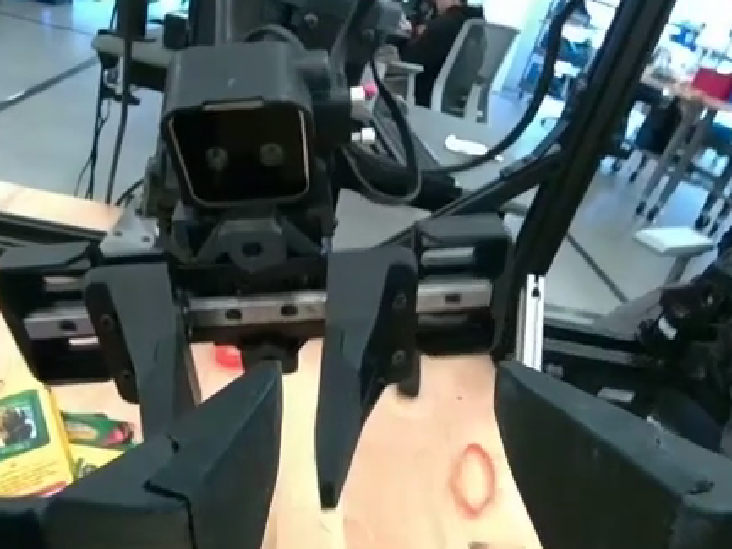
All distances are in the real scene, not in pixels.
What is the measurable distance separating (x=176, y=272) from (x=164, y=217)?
0.381 metres

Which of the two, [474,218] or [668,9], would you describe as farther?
[668,9]

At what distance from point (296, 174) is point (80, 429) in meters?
0.219

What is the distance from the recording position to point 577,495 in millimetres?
78

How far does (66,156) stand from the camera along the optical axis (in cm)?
268.9

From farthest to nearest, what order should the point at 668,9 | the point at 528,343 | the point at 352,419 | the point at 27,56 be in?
the point at 27,56 > the point at 528,343 > the point at 668,9 > the point at 352,419

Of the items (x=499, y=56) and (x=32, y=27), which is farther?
(x=32, y=27)

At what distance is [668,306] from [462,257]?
585mm

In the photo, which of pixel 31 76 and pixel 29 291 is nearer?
pixel 29 291

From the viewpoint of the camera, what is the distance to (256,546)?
0.084m

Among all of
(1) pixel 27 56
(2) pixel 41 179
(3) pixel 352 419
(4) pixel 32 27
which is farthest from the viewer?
(4) pixel 32 27

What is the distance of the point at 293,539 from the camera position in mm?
362

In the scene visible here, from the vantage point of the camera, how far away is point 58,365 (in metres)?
0.200

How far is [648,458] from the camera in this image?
6.8 centimetres

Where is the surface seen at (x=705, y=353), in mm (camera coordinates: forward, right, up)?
(663, 403, -95)

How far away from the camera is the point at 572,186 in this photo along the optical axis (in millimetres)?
538

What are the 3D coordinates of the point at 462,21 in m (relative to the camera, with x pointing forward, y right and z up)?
(2.968, 0.512, 1.358)

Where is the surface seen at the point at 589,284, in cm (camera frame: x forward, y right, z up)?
(282.1, 112.8, -5.2)

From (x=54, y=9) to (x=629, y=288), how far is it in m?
5.570

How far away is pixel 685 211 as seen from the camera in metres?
3.814

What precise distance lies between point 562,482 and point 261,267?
0.130 m

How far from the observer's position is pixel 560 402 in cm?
8.6

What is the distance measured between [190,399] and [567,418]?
0.124 meters
